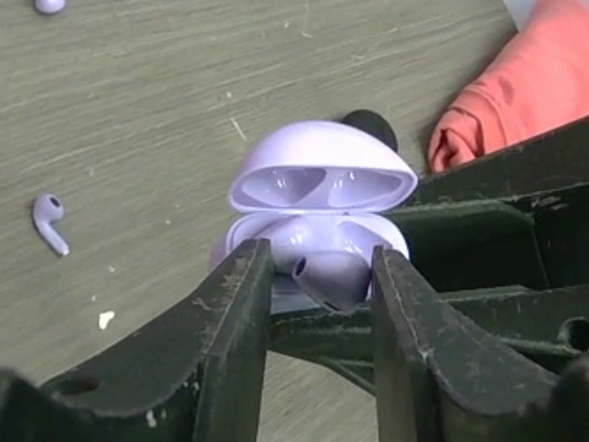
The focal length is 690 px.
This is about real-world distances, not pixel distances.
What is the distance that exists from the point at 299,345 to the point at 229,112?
305mm

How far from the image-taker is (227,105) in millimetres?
457

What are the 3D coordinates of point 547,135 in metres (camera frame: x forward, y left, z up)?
(0.192, -0.072, 0.024)

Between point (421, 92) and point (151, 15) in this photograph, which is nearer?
point (151, 15)

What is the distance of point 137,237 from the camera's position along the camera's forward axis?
0.394 m

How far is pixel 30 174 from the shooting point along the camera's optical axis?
1.220ft

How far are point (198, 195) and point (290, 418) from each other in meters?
0.143

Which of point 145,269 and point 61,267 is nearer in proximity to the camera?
point 61,267

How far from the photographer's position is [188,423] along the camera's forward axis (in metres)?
0.066

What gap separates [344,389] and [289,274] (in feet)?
0.980

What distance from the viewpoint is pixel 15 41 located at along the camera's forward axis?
1.272 feet

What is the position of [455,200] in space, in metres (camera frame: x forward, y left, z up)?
(0.187, -0.044, 0.006)

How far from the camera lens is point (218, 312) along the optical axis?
103 millimetres

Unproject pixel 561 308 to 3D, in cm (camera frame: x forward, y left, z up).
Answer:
(17.5, -6.8, -2.2)

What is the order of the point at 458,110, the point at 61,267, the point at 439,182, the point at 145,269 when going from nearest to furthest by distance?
the point at 439,182
the point at 61,267
the point at 145,269
the point at 458,110

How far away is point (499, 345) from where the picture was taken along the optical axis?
9.1cm

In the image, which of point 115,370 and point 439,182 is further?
point 439,182

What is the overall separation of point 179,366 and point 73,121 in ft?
1.109

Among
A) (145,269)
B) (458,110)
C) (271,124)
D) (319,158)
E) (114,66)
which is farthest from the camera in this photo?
(458,110)

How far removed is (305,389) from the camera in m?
0.426

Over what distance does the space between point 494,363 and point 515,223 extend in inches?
4.99

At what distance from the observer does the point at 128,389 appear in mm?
74

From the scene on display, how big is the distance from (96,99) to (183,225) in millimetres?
89
